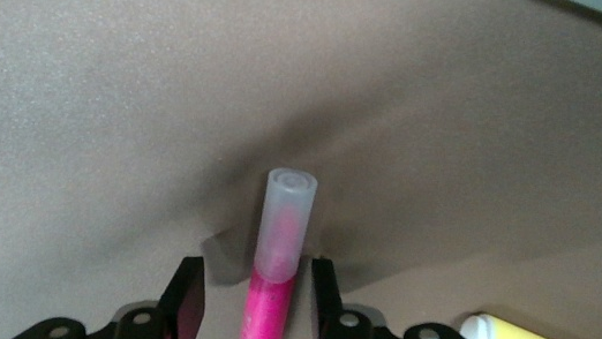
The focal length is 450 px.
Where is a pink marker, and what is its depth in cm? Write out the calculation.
Location: (275, 304)
Edges: (249, 284), (292, 292)
Apparent size = √((292 - 249)² + (292 - 284)²) = 44 px
True size ≈ 1.5 cm
Depth = focal length × true size / apparent size = 450 × 1.5 / 44 = 15.3 cm
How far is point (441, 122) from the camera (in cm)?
13.8
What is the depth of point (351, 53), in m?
0.133
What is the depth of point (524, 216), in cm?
14.7
